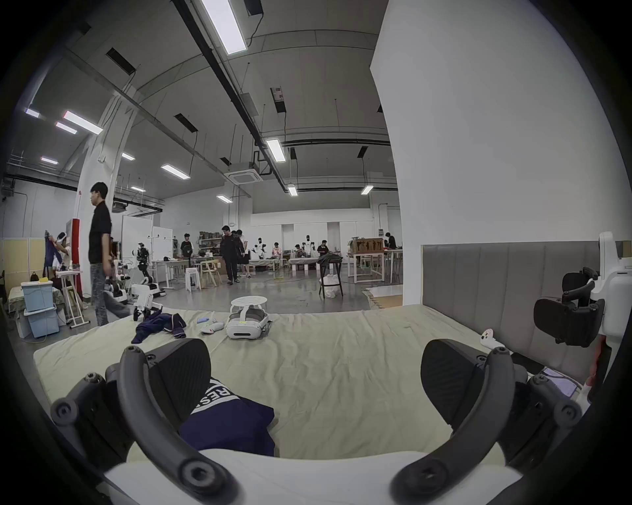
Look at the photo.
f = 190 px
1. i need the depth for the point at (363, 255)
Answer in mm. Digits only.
4420
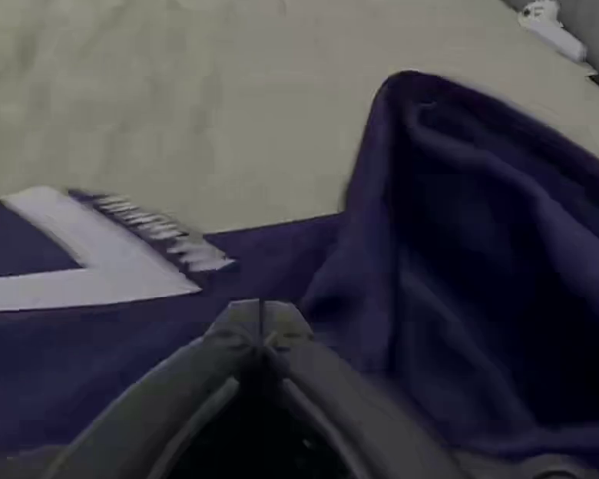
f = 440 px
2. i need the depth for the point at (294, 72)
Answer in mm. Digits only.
324
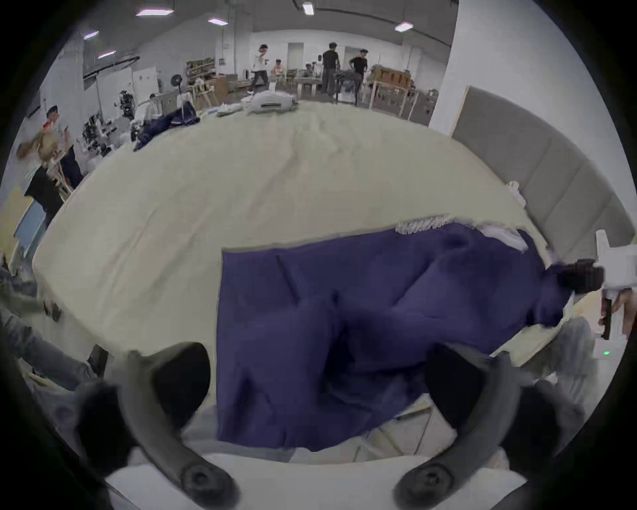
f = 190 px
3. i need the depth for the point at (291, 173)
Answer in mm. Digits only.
294
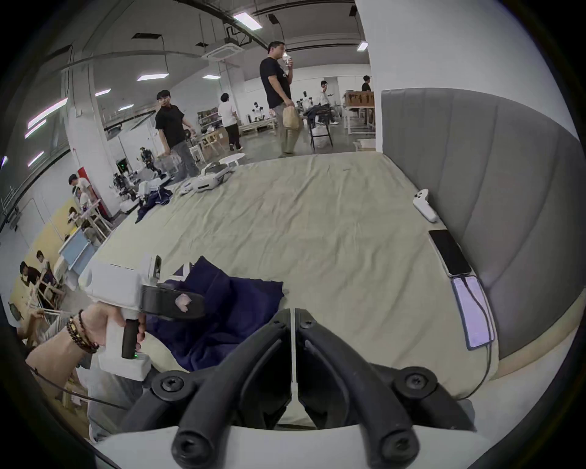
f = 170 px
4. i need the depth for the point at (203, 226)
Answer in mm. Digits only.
583
